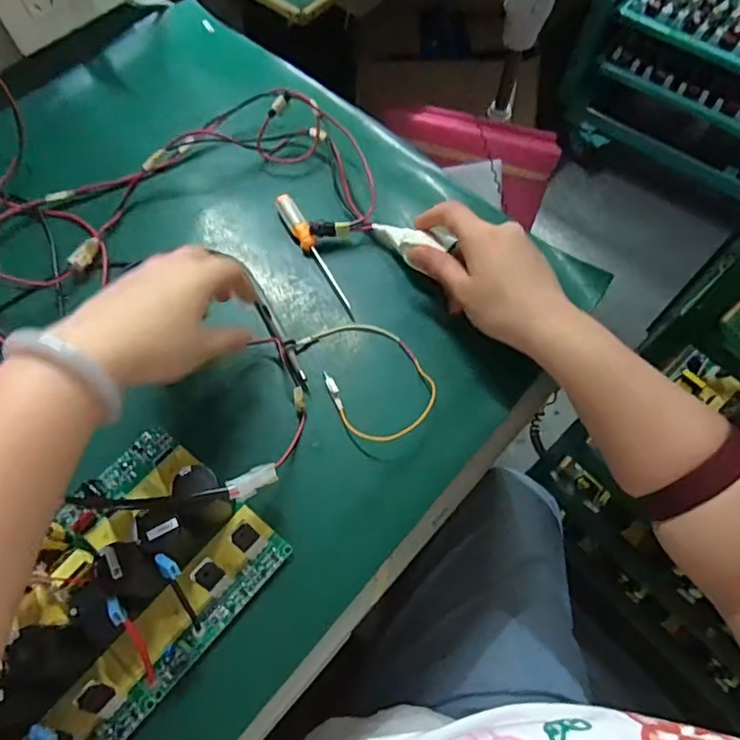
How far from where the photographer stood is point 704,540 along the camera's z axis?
1.144 feet

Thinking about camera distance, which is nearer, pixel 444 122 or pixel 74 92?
pixel 74 92

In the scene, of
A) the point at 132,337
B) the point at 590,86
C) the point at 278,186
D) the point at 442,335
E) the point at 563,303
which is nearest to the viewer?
the point at 132,337

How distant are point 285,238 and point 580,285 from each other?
0.250 m

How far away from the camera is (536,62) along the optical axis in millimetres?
1183

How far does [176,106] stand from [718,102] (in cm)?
119.3

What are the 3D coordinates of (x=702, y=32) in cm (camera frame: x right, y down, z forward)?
(66.5, -67.3, 117.3)

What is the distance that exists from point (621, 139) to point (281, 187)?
3.922 ft

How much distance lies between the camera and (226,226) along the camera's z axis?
491 millimetres

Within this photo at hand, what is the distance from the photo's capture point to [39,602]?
34.5cm

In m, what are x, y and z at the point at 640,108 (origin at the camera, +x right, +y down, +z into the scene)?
(0.627, -0.604, 1.343)

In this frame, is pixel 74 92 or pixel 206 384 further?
pixel 74 92

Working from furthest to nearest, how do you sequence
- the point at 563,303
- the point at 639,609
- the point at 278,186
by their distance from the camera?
the point at 639,609 → the point at 278,186 → the point at 563,303

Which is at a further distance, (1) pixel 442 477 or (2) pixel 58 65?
(2) pixel 58 65

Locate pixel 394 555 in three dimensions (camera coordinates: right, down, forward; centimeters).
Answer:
(1.8, 13.3, 39.1)

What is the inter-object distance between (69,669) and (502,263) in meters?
0.381

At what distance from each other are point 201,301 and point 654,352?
353 millimetres

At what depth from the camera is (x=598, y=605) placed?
883mm

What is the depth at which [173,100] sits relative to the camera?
553mm

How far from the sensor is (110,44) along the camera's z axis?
0.564 metres

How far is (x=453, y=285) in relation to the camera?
16.22 inches

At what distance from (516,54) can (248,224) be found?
25.45 inches

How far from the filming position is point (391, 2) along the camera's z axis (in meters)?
1.168
